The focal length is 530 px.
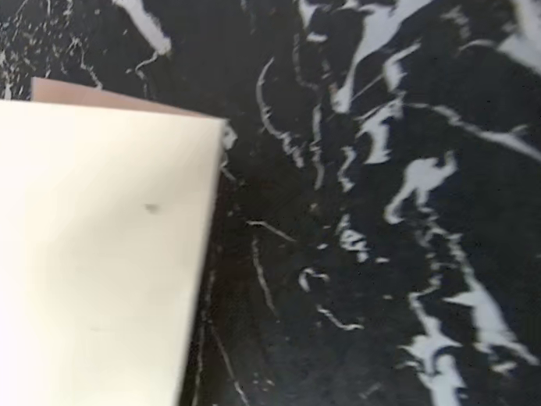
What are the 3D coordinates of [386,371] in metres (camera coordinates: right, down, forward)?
(0.031, 0.047, 0.179)

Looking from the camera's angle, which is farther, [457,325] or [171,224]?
[457,325]

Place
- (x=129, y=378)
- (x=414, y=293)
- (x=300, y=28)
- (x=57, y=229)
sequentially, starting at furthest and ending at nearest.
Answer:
(x=300, y=28) > (x=414, y=293) > (x=129, y=378) > (x=57, y=229)

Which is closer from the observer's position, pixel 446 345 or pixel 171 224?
pixel 171 224

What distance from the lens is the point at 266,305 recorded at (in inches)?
7.65

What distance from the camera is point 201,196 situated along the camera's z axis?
0.15 m

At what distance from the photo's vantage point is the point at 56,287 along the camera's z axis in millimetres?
141

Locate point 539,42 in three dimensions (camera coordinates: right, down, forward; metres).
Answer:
(0.068, -0.041, 0.178)

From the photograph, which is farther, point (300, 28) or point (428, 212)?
point (300, 28)

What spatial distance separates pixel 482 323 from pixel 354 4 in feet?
0.33

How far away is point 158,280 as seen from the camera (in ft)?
0.50

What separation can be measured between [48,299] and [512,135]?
0.14 metres

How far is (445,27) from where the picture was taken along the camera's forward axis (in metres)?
0.19

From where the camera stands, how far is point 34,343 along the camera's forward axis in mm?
143

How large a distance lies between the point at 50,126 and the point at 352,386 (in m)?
0.12

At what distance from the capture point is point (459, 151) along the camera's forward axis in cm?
18.0

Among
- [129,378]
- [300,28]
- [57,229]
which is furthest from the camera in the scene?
[300,28]

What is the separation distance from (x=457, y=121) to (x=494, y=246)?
3.5 cm

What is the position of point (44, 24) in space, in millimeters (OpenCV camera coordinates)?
(-118, -90, 258)

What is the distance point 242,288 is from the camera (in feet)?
0.65

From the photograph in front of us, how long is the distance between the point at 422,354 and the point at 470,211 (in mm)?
40

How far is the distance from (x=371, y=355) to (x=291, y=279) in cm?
3.2

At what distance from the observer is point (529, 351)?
0.17 metres
